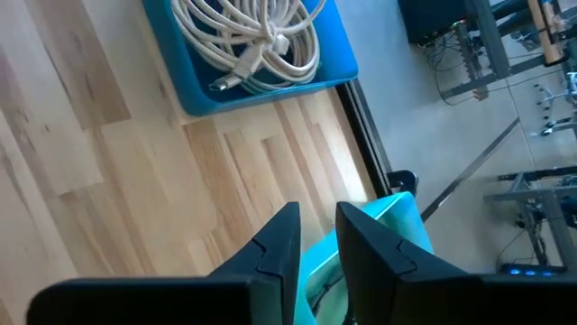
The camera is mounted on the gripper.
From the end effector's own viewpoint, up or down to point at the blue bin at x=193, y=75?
up
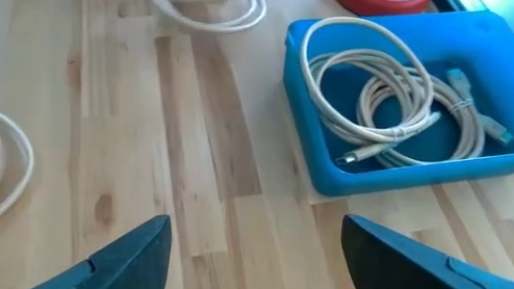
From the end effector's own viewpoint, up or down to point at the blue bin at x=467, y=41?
up
